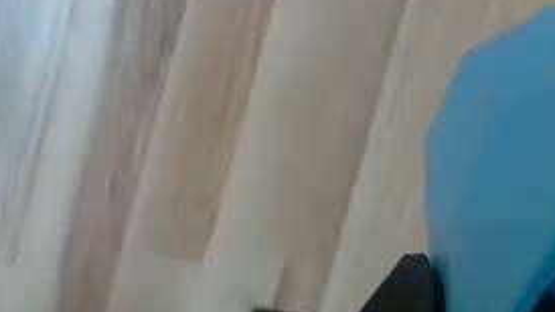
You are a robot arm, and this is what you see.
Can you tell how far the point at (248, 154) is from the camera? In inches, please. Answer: 14.7 inches, roughly.
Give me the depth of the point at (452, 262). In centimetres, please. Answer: It's roughly 9.3 centimetres from the lens.
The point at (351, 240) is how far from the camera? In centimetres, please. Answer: I'd estimate 38.6 centimetres.
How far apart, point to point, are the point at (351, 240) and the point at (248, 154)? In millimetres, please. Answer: About 79 millimetres.
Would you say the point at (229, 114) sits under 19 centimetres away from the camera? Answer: no
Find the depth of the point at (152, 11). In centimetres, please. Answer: Approximately 35.8 centimetres.
